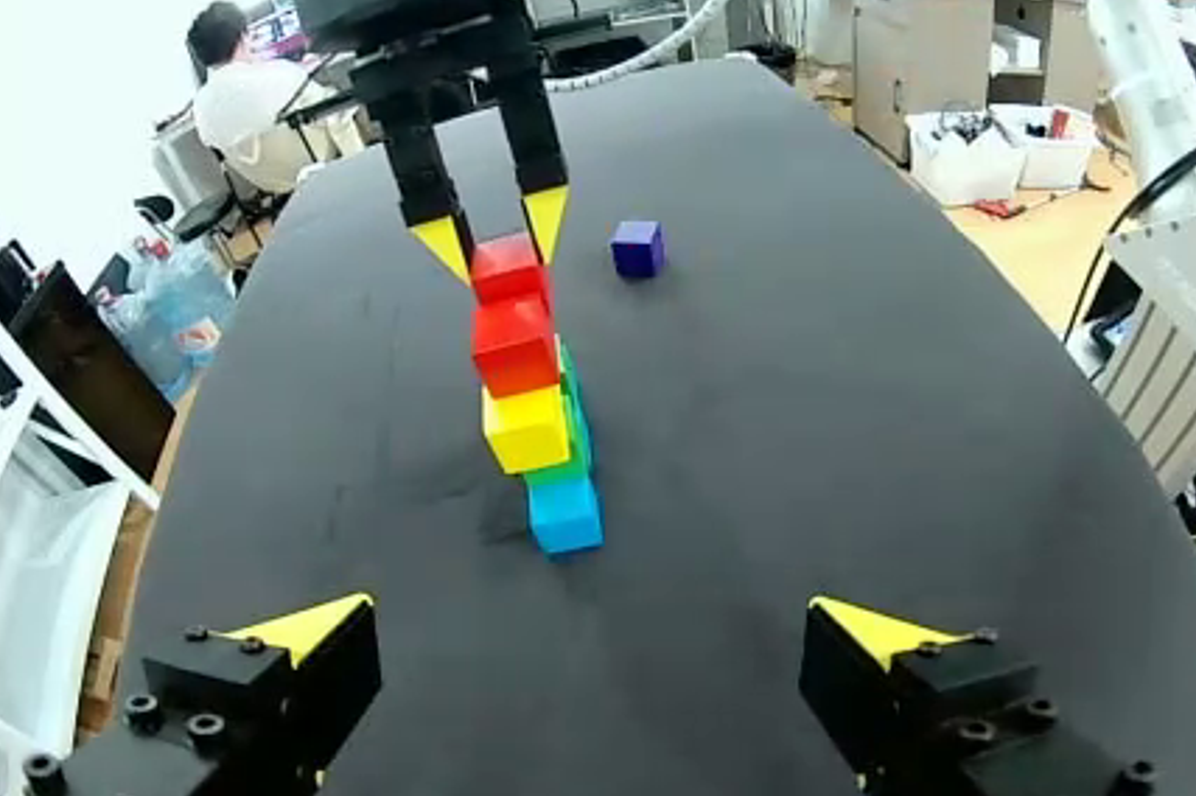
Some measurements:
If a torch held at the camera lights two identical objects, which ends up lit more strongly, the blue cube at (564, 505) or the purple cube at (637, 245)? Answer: The blue cube
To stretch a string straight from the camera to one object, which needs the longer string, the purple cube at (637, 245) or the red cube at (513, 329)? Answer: The purple cube
